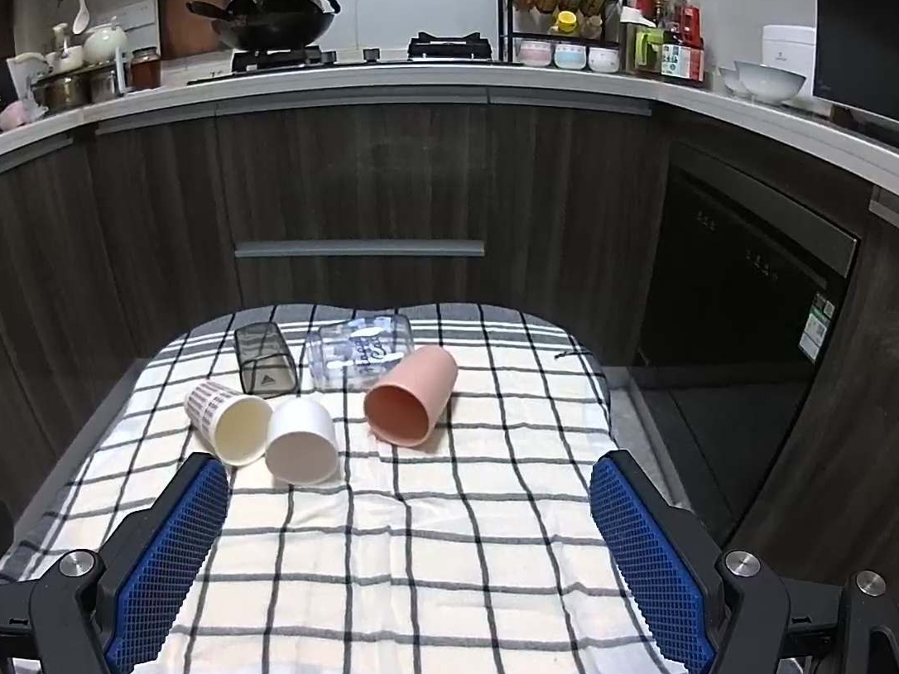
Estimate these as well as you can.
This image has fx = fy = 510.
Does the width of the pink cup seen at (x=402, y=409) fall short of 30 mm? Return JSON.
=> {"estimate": false}
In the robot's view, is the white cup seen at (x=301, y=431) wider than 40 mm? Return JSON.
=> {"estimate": true}
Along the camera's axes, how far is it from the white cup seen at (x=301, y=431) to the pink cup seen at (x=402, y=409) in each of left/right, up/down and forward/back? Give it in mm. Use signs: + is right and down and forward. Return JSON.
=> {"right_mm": 88, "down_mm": -5, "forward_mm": 92}
